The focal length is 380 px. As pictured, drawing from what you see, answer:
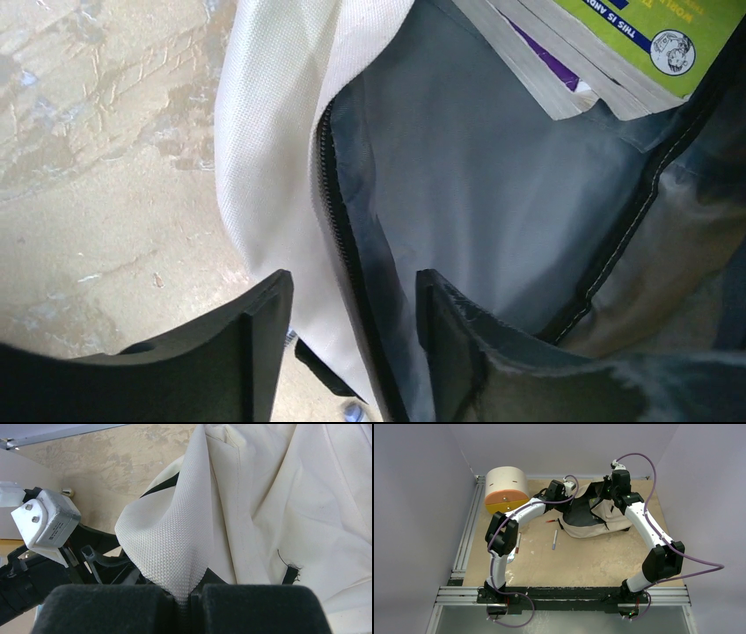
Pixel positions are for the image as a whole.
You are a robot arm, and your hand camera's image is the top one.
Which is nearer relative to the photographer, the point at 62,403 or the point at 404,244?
the point at 62,403

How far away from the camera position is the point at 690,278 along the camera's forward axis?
0.230 meters

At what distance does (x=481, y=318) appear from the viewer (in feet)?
0.313

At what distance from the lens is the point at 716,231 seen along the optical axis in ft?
0.767

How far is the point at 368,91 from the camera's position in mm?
226

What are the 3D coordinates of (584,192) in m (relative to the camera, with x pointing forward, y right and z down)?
(0.252, 0.138, -0.015)

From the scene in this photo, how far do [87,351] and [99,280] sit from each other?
41 millimetres

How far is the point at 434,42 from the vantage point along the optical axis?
23.1 centimetres

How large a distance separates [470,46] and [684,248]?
0.620ft

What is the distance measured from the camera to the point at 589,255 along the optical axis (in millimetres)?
257

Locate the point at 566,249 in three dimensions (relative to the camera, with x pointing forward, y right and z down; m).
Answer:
(0.254, 0.127, 0.023)

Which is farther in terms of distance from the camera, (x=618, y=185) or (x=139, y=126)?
(x=618, y=185)

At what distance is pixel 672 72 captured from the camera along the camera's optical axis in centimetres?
18.8

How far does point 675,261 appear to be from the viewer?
0.243m

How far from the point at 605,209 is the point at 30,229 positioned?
0.350 metres

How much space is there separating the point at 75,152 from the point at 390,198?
180mm

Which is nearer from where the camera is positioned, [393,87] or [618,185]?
[393,87]
